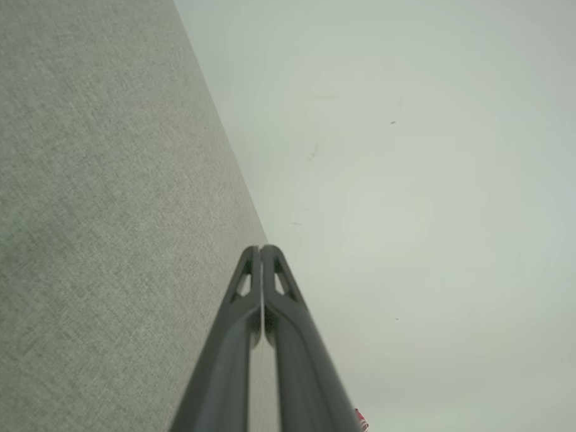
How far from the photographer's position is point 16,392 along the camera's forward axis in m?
0.10

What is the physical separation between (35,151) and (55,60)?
0.05 m

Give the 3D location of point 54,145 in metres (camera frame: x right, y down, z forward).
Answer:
(-0.106, -0.032, 0.130)

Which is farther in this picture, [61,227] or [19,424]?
[61,227]

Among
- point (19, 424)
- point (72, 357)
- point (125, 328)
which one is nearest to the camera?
point (19, 424)

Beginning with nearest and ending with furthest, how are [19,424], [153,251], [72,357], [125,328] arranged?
1. [19,424]
2. [72,357]
3. [125,328]
4. [153,251]

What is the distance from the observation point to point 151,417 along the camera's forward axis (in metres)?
0.16

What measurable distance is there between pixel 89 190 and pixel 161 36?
17.6 cm

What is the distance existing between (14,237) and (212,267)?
0.544 feet

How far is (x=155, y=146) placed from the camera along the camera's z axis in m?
0.21

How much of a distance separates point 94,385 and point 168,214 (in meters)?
0.11

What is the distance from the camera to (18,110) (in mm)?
115

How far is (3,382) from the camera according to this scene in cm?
9.7

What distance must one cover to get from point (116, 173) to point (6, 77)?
6.6 centimetres

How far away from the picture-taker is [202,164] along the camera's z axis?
0.929 ft

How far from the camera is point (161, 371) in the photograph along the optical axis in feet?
0.57

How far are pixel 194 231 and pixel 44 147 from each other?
0.13 meters

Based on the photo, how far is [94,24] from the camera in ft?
0.55

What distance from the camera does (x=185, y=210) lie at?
0.770 ft

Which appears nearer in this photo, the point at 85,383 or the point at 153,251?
the point at 85,383

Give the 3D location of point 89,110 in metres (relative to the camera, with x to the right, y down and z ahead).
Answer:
(-0.106, -0.056, 0.154)

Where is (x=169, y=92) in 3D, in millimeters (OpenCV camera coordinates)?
(-97, -103, 246)

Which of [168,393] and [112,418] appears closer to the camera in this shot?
[112,418]
